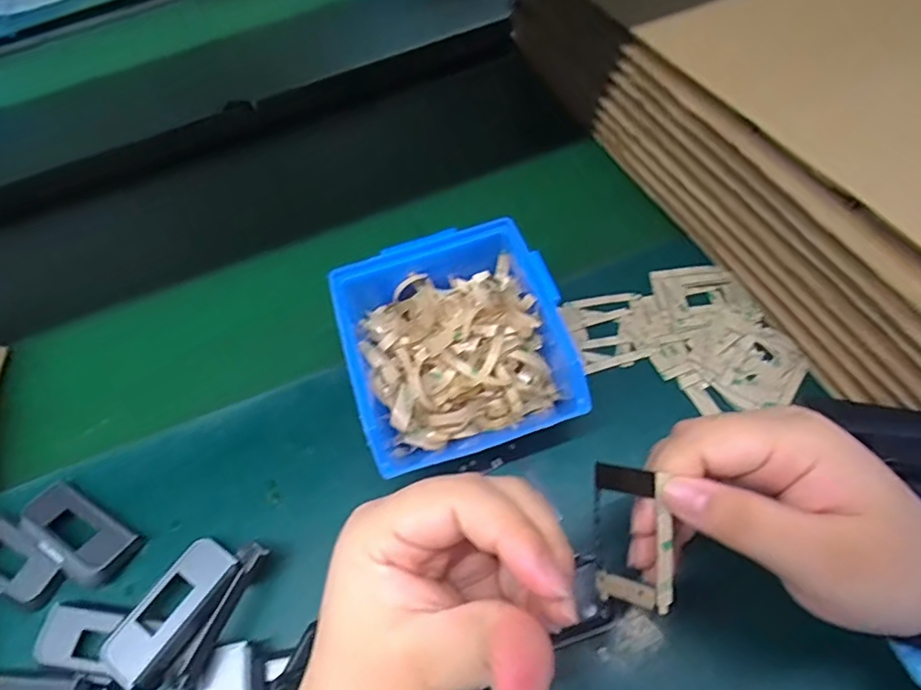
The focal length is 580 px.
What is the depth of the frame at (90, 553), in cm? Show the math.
Opposite edges: (30, 501), (120, 567)
Actual size ≈ 6.6 cm
Apparent size = √((120 - 30)² + (567 - 501)²) = 112 px
Depth = focal length · actual size / apparent size = 580 · 6.6 / 112 = 34.2 cm
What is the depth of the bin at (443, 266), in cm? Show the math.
Opposite edges: (345, 366), (560, 294)
Actual size ≈ 14.0 cm
Apparent size = √((560 - 345)² + (366 - 294)²) = 227 px
Depth = focal length · actual size / apparent size = 580 · 14.0 / 227 = 35.8 cm
